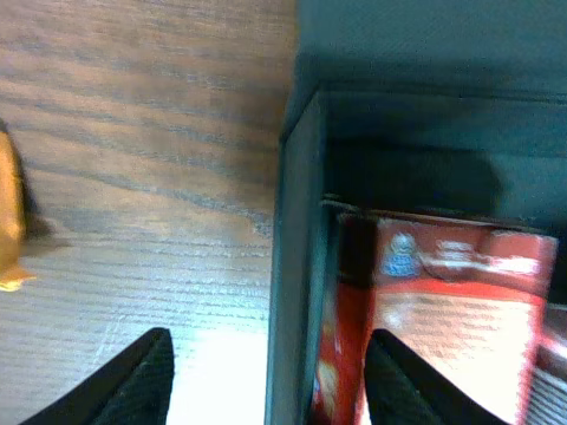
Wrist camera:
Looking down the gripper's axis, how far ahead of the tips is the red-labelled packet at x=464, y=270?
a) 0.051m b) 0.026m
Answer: b
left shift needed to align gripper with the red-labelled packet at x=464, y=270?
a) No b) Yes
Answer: a
